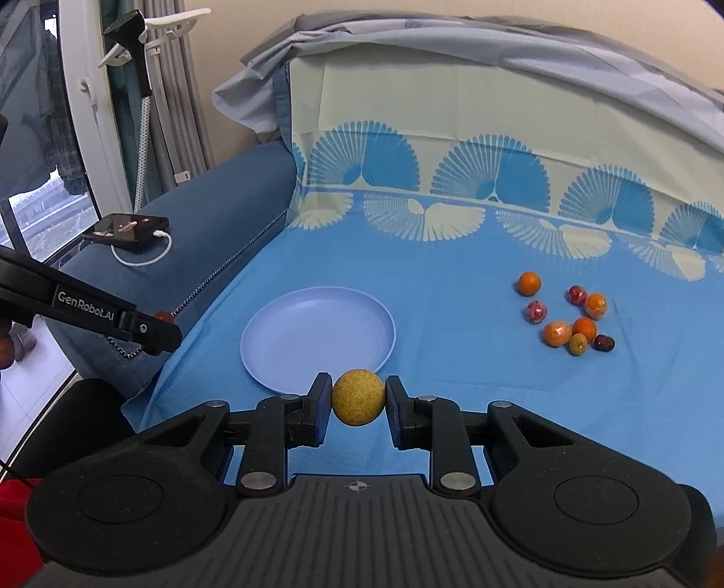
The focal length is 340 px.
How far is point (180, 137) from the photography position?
0.90 m

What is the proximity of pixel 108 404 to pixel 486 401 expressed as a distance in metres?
0.46

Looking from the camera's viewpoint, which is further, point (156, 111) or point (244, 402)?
point (156, 111)

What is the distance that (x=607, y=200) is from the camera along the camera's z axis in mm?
604

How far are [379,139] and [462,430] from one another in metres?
0.74

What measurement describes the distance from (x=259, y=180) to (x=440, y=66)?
470 millimetres

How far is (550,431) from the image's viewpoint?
0.07 meters

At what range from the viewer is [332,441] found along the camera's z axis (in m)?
0.33

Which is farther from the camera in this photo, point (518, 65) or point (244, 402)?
point (518, 65)

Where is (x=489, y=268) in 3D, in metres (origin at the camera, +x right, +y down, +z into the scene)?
(0.225, -0.060, 0.556)

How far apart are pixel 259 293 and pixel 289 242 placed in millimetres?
172

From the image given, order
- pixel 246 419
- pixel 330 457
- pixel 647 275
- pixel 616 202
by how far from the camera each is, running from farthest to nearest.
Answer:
pixel 616 202 > pixel 647 275 > pixel 330 457 > pixel 246 419

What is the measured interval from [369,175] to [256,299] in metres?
0.41

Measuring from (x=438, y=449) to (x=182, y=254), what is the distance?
490 mm

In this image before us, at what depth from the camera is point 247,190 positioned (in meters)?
0.62

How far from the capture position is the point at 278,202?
70.7 cm

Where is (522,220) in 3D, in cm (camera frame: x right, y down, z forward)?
(35.6, -18.2, 66.8)

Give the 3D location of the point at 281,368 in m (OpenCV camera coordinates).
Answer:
(-0.098, 0.081, 0.411)

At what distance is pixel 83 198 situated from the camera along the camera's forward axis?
1890mm

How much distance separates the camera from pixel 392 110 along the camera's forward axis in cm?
66.9

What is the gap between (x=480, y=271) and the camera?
55.3 centimetres

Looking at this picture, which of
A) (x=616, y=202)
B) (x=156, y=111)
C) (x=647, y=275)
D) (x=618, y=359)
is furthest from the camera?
(x=156, y=111)
